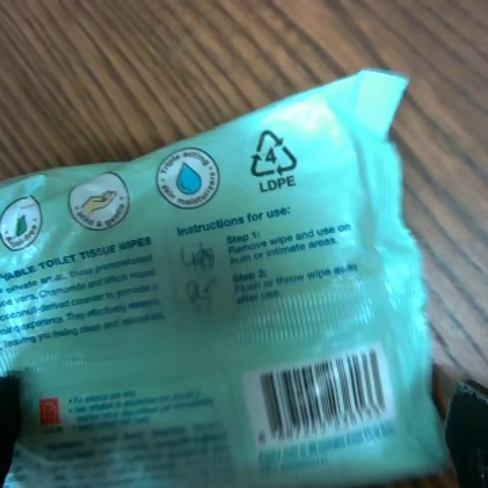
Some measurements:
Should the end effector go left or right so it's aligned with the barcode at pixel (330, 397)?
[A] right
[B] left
A
